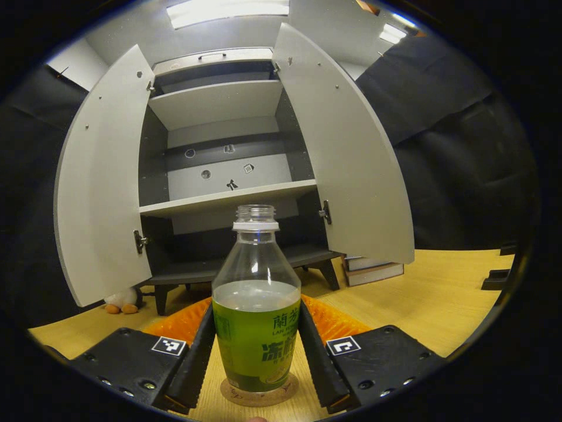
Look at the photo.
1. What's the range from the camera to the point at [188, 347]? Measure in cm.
6.2 centimetres.
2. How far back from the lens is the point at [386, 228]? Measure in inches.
Approximately 9.5 inches.
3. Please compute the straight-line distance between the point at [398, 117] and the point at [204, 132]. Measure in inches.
Somewhere around 41.8 inches.
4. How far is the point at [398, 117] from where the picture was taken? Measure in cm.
About 81.3 centimetres from the camera.
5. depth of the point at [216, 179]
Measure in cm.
Looks like 65.9 centimetres.
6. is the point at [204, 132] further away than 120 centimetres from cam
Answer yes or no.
No.
